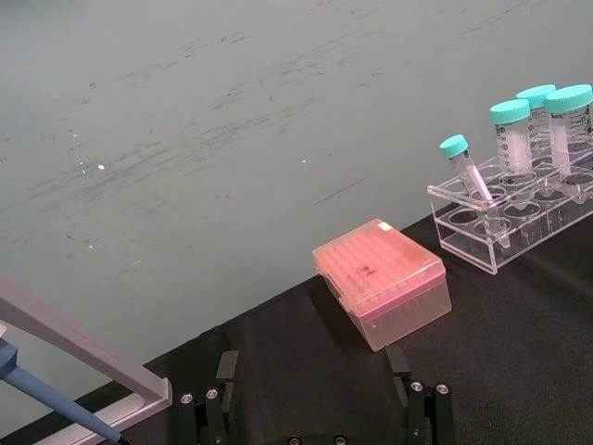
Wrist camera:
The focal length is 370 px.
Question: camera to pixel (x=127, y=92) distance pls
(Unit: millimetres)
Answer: About 572 millimetres

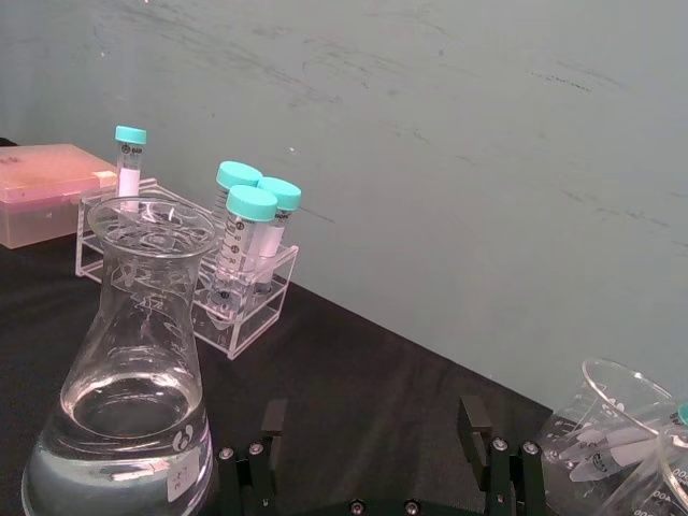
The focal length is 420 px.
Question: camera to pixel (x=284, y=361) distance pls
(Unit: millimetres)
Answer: About 341 millimetres

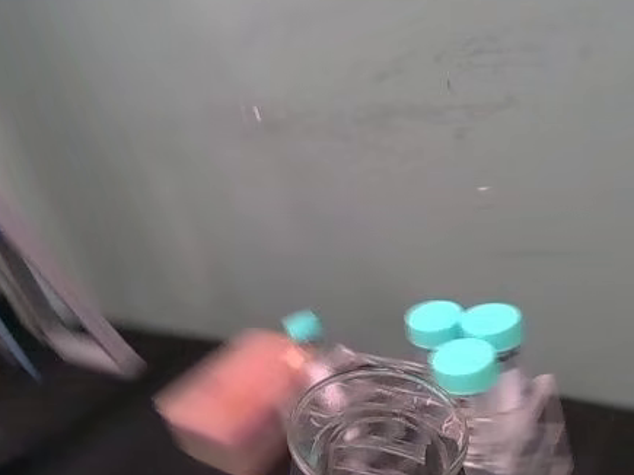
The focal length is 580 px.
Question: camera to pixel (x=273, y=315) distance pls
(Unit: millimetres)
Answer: About 1060 millimetres

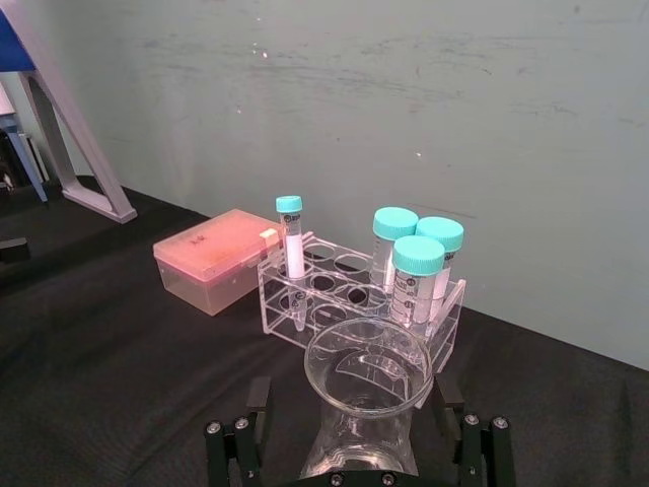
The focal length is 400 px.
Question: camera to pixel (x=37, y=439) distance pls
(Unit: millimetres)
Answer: About 281 millimetres

